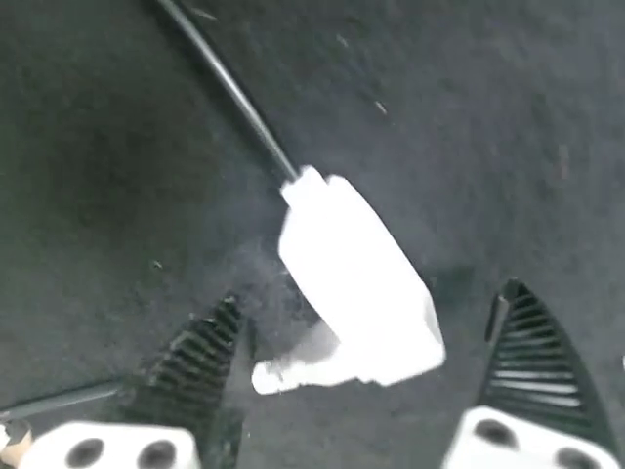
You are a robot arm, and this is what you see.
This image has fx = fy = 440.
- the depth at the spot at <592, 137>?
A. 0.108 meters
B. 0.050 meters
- A. 0.108 meters
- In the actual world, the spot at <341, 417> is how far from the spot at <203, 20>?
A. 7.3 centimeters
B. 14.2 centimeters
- B. 14.2 centimeters
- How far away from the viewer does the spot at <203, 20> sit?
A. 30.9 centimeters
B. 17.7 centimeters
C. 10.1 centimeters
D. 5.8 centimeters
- C. 10.1 centimeters
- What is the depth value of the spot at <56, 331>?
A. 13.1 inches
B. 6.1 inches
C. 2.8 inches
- B. 6.1 inches
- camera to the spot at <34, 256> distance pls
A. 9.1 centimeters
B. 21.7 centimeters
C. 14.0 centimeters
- C. 14.0 centimeters
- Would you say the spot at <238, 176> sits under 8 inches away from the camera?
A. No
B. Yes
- B. Yes
